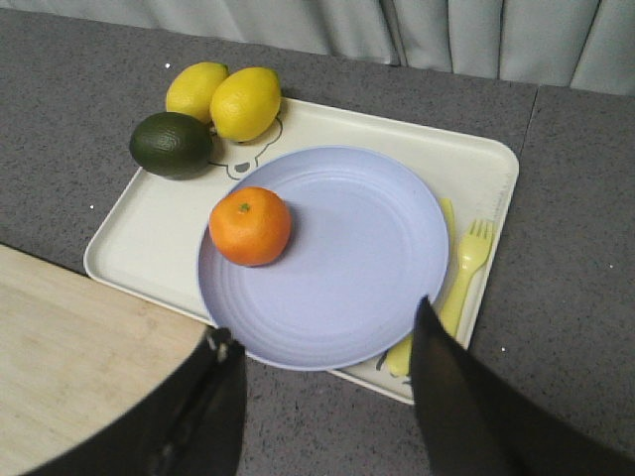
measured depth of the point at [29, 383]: 43.2 centimeters
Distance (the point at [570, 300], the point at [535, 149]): 15.3 centimeters
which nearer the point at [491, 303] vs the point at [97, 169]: the point at [491, 303]
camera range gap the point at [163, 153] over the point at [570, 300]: 7.8 centimeters
